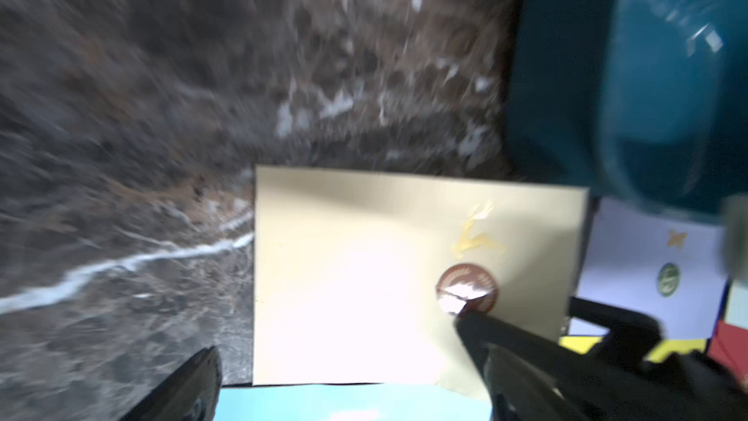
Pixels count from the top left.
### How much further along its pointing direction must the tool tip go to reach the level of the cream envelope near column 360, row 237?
2.6 inches.

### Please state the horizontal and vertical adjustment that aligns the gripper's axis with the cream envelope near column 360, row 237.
Right by 0.3 inches, then up by 0.1 inches.

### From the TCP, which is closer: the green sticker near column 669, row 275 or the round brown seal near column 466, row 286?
The round brown seal.

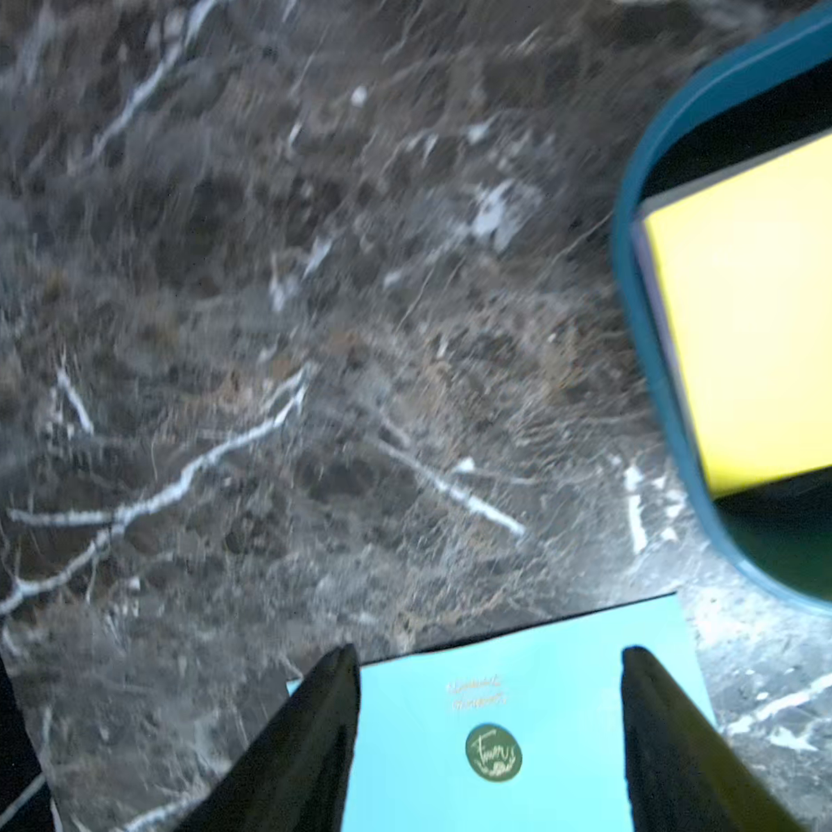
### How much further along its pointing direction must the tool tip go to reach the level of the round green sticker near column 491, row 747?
3.2 inches.

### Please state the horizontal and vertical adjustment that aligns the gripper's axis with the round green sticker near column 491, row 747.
Right by 0.3 inches, then down by 6.9 inches.

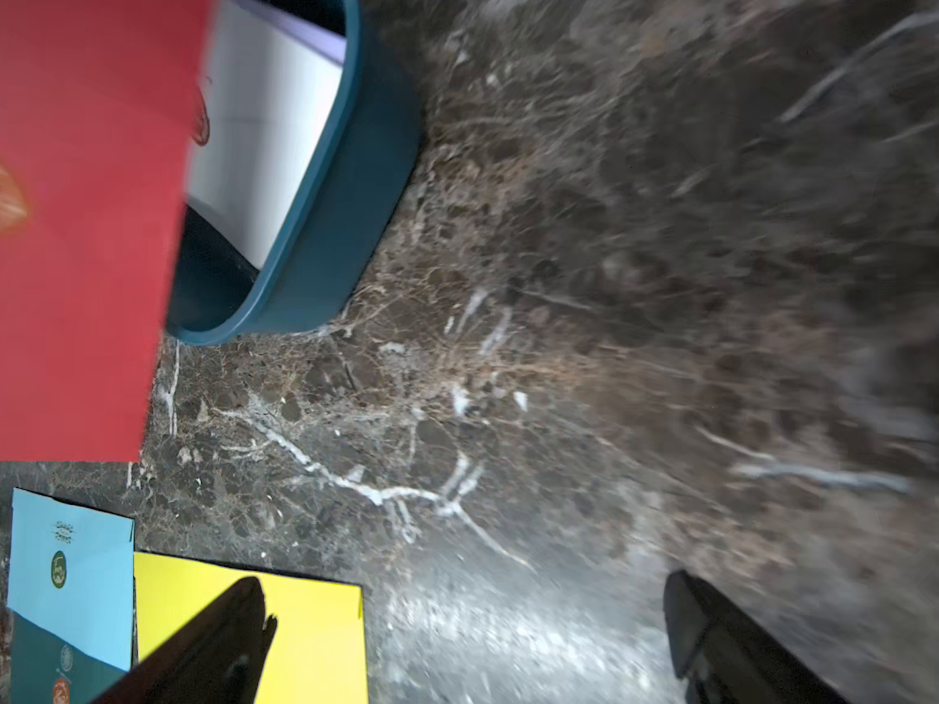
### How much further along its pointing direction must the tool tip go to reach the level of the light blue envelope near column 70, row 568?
6.9 inches.

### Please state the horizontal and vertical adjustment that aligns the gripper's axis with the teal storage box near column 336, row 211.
Left by 2.2 inches, then up by 2.5 inches.

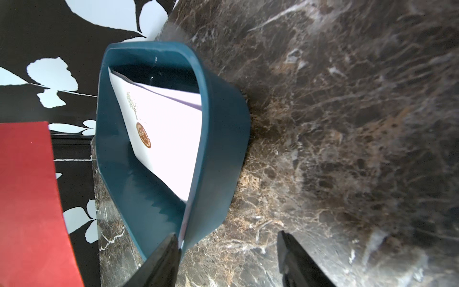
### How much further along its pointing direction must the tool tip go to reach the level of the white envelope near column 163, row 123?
3.1 inches.

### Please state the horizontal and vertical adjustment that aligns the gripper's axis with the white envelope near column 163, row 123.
Left by 2.4 inches, then up by 1.6 inches.

